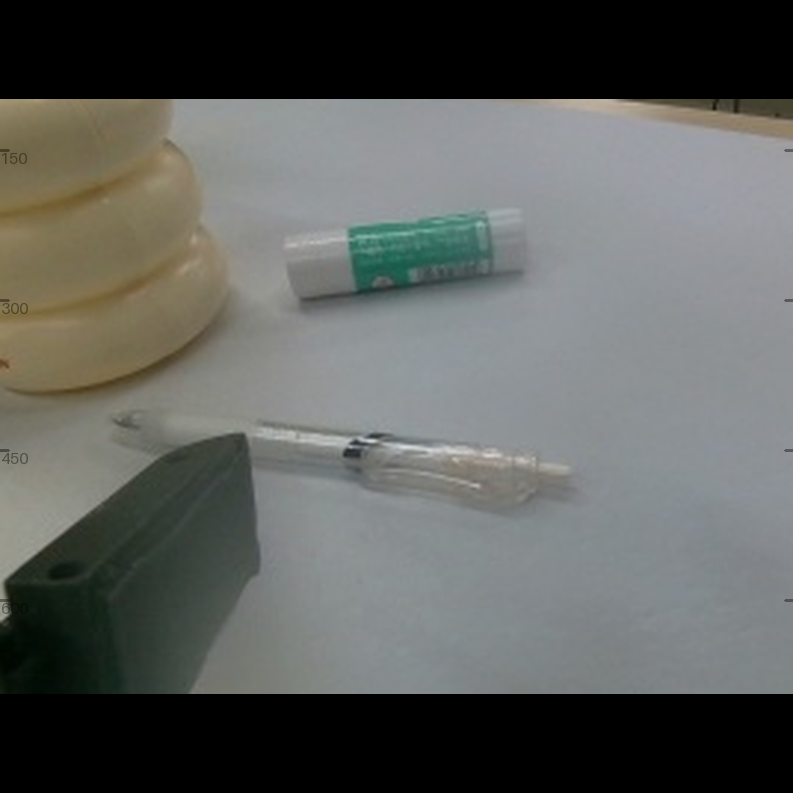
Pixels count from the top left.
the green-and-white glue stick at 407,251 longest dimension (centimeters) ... 9
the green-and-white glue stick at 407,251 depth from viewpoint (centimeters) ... 25
